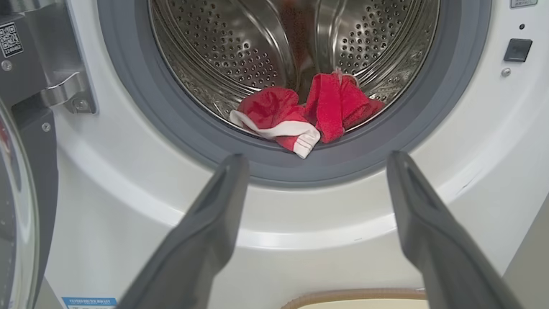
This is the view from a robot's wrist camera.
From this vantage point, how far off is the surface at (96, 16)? 282 millimetres.
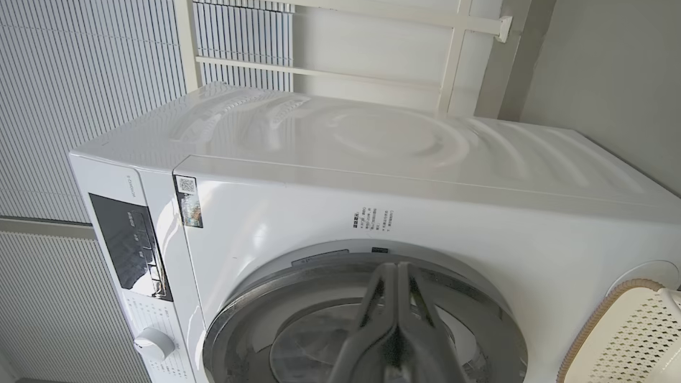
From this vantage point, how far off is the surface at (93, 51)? 1239 millimetres.
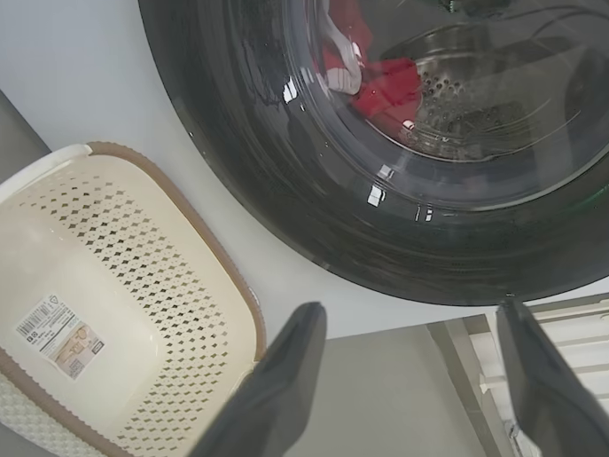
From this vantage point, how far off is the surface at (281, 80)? 388 millimetres.
